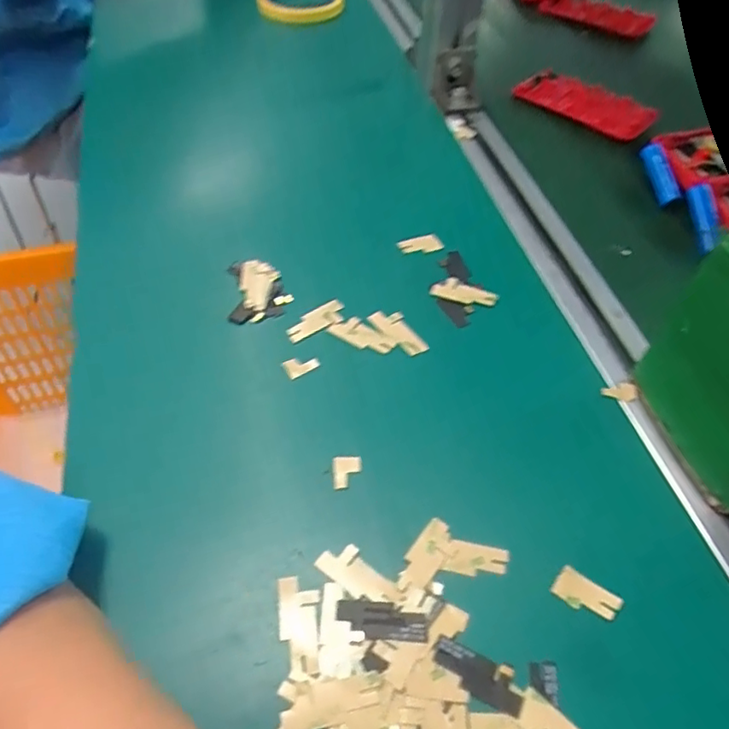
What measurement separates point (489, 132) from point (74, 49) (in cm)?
60.7

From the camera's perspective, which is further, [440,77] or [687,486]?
[440,77]

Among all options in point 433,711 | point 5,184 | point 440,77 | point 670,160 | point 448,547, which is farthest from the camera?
point 5,184

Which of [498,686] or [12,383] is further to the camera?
[12,383]

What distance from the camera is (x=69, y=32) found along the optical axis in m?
0.752

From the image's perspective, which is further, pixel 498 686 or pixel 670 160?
pixel 670 160

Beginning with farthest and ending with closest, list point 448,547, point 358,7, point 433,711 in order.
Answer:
point 358,7, point 448,547, point 433,711

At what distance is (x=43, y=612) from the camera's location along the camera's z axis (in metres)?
0.206

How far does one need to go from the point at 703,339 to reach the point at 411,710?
21.6 centimetres

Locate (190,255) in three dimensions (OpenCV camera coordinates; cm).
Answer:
(-37.2, -23.3, 123.4)

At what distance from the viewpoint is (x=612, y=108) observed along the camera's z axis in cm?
52.4

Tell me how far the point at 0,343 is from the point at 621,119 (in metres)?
0.954

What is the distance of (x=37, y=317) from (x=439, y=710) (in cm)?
91.4

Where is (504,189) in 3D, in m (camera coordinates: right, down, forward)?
(0.107, -0.135, 0.444)

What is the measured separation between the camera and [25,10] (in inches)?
31.57

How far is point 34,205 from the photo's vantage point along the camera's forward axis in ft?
3.269

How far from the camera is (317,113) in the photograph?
2.056 ft

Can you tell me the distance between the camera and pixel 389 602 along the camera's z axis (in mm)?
258

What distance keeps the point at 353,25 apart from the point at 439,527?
0.522 m

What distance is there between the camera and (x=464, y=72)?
1.652 ft

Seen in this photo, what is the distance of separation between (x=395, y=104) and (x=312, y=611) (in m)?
0.498

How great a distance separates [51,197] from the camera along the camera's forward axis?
953 mm

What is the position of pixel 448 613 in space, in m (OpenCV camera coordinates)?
(0.037, 0.111, 0.257)
